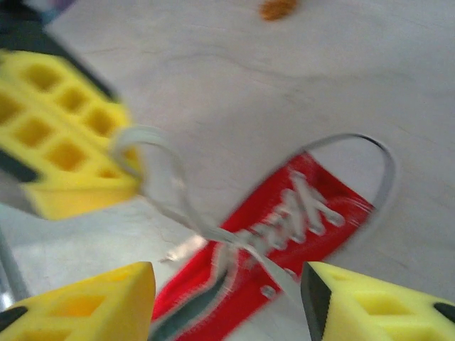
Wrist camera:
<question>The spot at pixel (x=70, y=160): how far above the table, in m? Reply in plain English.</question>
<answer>Its height is 0.186 metres.</answer>
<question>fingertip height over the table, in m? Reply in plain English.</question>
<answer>The tips are 0.165 metres up.</answer>
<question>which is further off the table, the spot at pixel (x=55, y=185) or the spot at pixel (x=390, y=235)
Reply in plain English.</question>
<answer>The spot at pixel (x=55, y=185) is higher.</answer>
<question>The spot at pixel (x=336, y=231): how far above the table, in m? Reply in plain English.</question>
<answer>It's 0.037 metres up.</answer>
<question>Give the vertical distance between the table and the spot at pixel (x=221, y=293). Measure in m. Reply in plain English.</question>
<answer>Its height is 0.057 metres.</answer>
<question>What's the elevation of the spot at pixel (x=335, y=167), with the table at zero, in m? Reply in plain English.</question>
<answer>Its height is 0.042 metres.</answer>
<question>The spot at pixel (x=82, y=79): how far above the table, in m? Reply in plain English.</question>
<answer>Its height is 0.193 metres.</answer>
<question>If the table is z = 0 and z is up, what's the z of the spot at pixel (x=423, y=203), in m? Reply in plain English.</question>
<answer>It's 0.000 metres up.</answer>
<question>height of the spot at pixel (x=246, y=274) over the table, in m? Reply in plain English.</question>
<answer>Its height is 0.062 metres.</answer>
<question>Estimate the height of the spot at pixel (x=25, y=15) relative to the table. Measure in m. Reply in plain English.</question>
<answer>Its height is 0.198 metres.</answer>
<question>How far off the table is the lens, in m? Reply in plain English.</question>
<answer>The camera is at 0.261 metres.</answer>
